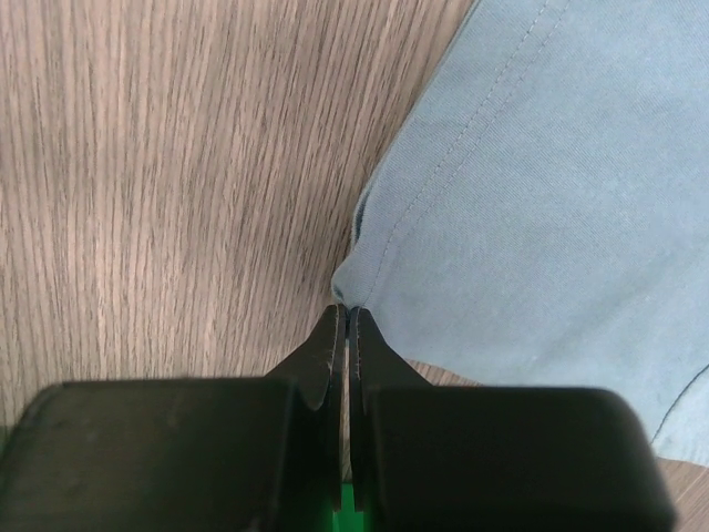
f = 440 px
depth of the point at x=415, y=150 13.9 cm
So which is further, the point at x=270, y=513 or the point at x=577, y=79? the point at x=577, y=79
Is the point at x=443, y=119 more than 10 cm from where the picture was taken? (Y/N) Y
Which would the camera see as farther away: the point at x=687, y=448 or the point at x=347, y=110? the point at x=687, y=448
